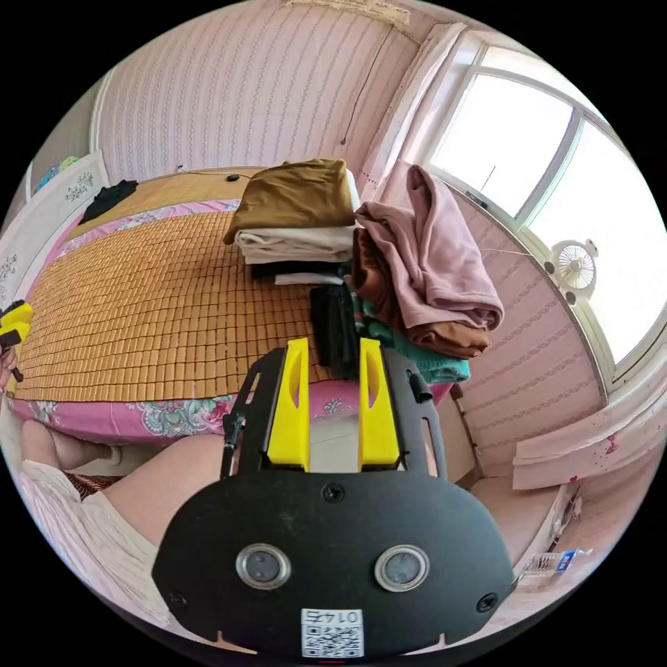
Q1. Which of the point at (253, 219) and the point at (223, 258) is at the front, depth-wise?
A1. the point at (253, 219)

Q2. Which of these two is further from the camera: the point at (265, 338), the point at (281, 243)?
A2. the point at (265, 338)

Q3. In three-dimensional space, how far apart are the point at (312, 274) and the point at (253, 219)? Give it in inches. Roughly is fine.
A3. ~8 in

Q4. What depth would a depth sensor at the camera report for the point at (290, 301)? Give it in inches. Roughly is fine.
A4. ~20 in

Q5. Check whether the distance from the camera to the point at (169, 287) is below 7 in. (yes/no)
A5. no

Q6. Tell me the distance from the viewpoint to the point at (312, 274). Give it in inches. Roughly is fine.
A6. ~19 in

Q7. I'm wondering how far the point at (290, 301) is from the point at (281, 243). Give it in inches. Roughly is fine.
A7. ~7 in

